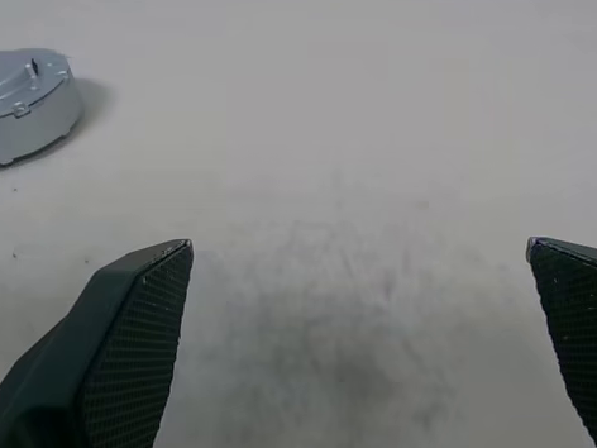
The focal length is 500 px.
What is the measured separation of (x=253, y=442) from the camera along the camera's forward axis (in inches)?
4.93

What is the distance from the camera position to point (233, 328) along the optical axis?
0.491 ft

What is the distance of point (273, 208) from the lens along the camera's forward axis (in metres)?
0.183

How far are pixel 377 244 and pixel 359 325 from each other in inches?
1.26

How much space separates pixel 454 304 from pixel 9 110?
0.186 meters

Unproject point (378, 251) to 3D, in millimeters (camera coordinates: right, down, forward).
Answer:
(27, 9, 165)

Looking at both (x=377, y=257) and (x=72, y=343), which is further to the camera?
(x=377, y=257)

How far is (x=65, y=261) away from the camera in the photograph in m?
0.173

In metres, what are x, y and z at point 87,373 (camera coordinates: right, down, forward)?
(-0.026, 0.018, 0.061)

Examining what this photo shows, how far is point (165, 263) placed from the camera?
88mm

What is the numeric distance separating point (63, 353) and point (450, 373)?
0.328ft

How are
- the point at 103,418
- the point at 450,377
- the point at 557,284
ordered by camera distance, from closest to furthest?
the point at 103,418 → the point at 557,284 → the point at 450,377

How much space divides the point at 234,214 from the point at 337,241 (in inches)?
1.55

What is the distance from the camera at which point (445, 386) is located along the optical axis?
13.0cm

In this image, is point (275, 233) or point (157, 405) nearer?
point (157, 405)

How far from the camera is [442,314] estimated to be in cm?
14.6

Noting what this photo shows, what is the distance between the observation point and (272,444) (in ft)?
0.408

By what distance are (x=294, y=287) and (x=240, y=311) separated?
0.018 m

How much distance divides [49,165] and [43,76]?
0.041 m

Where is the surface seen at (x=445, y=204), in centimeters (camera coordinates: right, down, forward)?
(5.2, -0.7, 17.7)

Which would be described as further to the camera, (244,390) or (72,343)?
(244,390)

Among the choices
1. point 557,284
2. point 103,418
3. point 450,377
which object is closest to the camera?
point 103,418

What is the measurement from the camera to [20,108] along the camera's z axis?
8.00 inches
